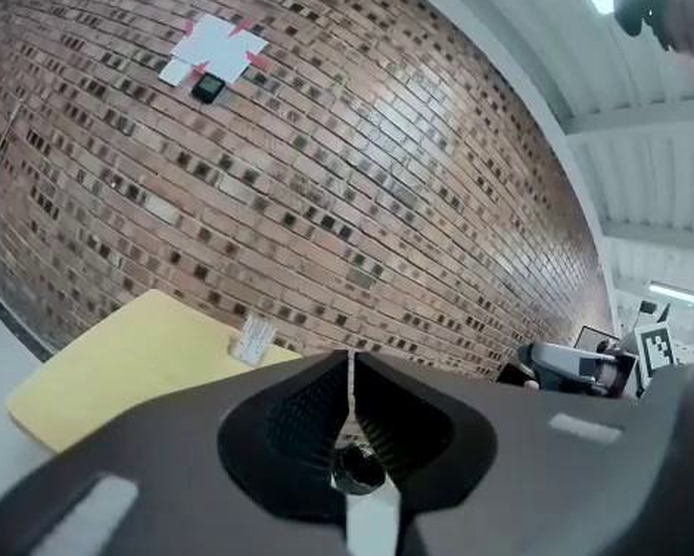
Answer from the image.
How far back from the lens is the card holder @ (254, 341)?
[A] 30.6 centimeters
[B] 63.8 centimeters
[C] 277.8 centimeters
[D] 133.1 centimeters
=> B
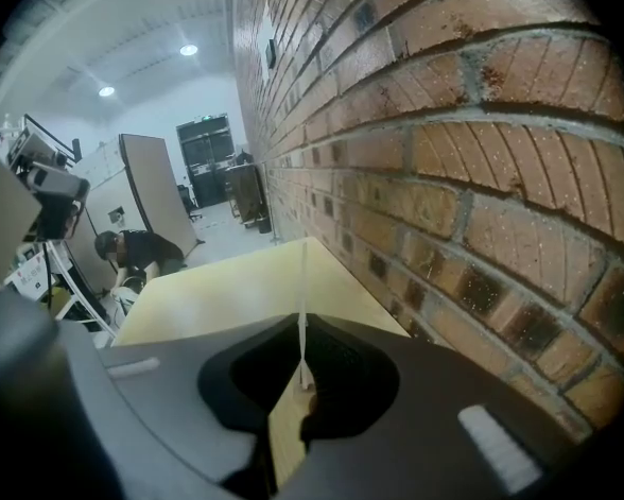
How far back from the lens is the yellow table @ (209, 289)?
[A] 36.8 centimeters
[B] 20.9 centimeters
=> A
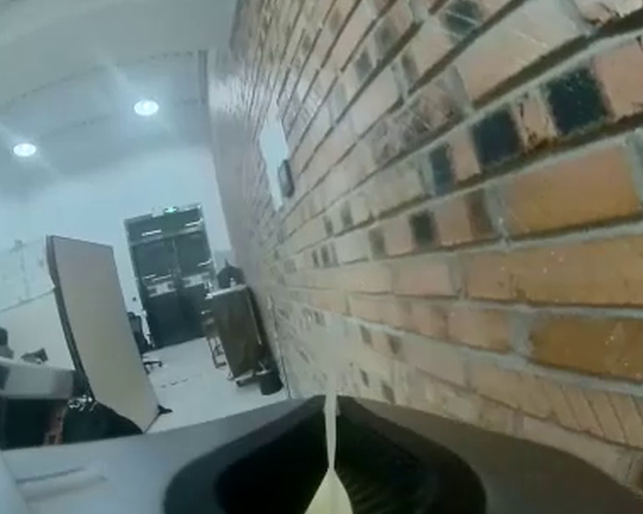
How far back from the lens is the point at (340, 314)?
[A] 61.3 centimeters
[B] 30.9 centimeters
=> A
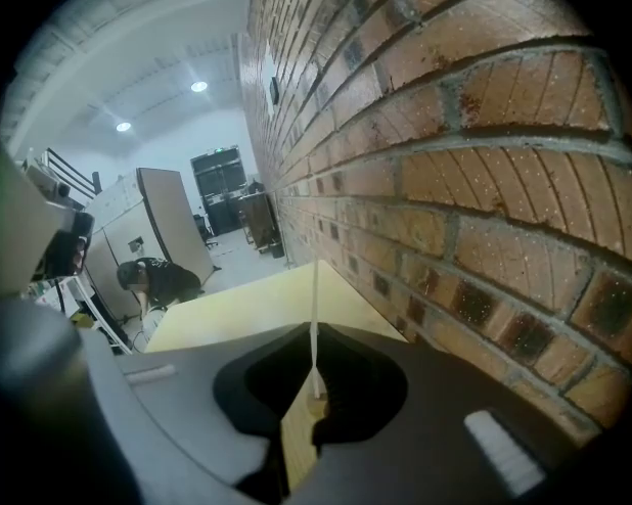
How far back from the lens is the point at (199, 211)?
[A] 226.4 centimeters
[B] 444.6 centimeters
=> B
